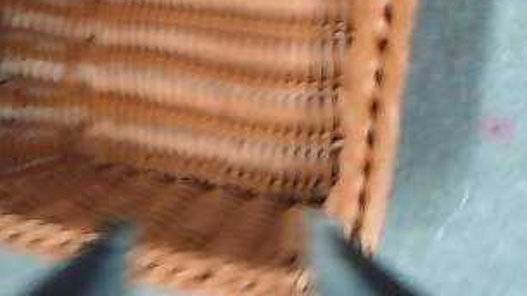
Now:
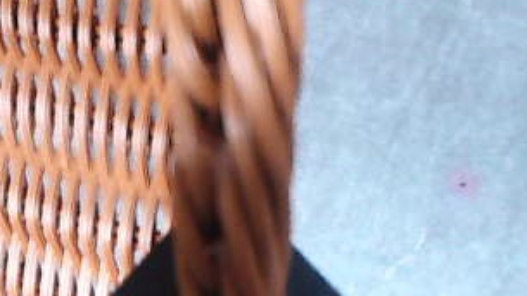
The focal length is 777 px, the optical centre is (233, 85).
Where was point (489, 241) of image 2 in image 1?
[523, 178]
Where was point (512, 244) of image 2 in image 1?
out of view
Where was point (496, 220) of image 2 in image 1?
[526, 155]
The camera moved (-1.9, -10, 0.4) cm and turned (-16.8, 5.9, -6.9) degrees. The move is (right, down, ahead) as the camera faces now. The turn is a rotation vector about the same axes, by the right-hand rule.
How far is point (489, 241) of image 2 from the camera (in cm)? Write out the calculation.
Match in image 1: (523, 178)
Lens distortion: small
Corrected for the turn = (523, 178) rotated by (16.8, -5.9, 6.9) degrees = (436, -22)
Shift in y = -22 - 241 = -263 px
Pixels from centre = -22 - 85 = -107 px
Depth = (focal length × move down - pixels from centre × move ahead) / shift = (777 × (-10) - (-107) × 0.4) / (-263) = (-7770 - (-42.8)) / (-263) = -7727.2 / (-263) = 29.4 cm
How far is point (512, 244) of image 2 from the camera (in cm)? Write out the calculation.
Match in image 1: out of view, so can't triangulate
Depth ≈ 29.2 cm
